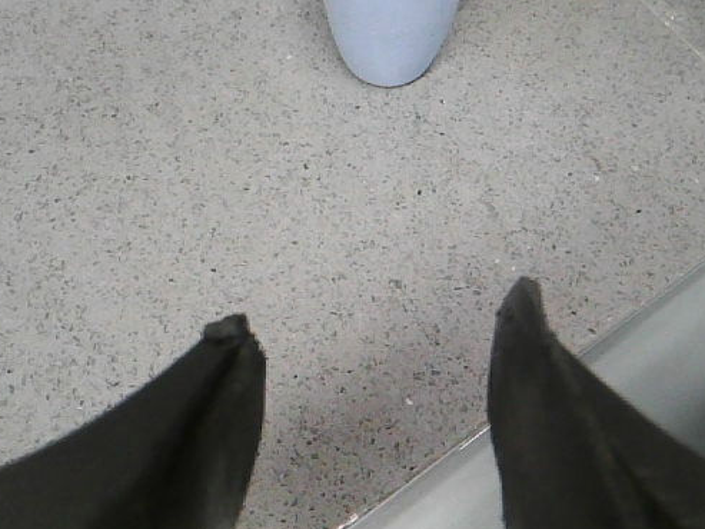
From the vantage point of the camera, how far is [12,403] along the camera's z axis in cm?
32.8

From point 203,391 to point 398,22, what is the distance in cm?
26.8

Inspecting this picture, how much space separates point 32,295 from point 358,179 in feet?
0.55

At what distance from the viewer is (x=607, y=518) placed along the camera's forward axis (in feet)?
0.26

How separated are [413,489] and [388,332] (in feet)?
0.23

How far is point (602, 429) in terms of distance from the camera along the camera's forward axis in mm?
84

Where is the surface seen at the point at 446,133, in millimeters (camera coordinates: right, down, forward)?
(52, -72, 379)

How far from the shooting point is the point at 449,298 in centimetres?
34.3

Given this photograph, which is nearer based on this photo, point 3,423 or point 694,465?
point 694,465

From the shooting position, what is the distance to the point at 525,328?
11.1 cm

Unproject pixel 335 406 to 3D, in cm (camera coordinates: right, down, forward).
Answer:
(-0.7, 6.4, 32.5)

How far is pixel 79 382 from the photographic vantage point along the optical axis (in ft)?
1.09

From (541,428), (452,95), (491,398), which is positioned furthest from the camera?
(452,95)

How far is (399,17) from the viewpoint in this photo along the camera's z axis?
1.050 ft

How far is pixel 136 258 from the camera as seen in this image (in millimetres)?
353

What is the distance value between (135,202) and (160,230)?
0.072 feet

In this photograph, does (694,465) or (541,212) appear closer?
(694,465)

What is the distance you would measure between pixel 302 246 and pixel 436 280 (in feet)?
0.23

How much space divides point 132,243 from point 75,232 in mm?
29

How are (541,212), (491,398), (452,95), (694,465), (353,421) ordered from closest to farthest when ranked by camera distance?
(694,465) → (491,398) → (353,421) → (541,212) → (452,95)

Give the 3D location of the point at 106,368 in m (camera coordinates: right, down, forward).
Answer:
(-0.112, 0.047, 0.333)

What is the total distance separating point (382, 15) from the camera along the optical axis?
31.9 cm

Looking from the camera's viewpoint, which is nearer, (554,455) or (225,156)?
(554,455)
